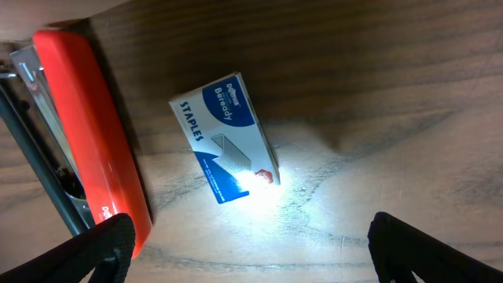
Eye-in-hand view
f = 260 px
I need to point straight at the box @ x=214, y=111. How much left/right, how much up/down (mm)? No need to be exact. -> Left: 14 mm, up: 39 mm
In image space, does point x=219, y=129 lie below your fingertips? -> No
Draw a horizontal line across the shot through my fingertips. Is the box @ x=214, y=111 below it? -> No
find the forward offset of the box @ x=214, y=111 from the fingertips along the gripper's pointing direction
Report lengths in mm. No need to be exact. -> ~26 mm
